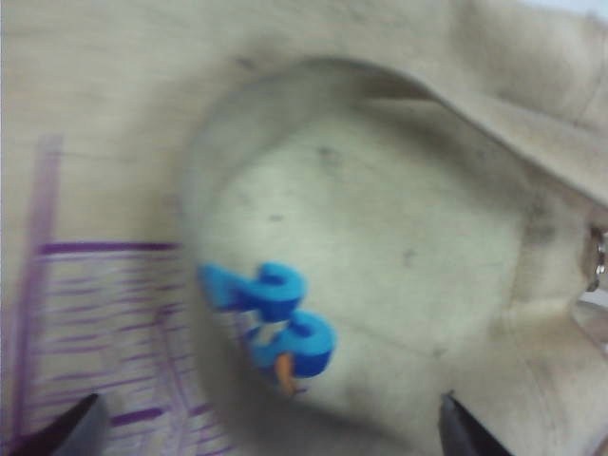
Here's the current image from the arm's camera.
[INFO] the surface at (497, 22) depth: 6.6 inches
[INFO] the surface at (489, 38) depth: 6.7 inches
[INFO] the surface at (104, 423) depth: 3.7 inches
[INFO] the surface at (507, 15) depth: 6.7 inches
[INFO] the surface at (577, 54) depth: 7.2 inches
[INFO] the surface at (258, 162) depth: 5.4 inches
